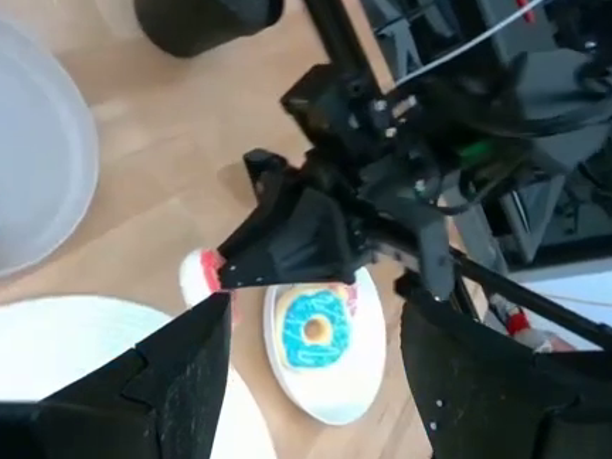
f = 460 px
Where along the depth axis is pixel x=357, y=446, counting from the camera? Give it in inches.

That's 20.3 in.

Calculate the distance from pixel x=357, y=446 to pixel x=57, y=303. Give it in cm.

Roughly 36.9 cm in a straight line.

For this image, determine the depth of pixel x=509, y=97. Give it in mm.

About 246 mm.

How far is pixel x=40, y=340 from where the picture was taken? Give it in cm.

It's about 28.1 cm away.

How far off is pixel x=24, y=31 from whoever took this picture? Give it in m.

Close to 0.299 m.

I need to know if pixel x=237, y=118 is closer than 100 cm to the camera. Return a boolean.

true

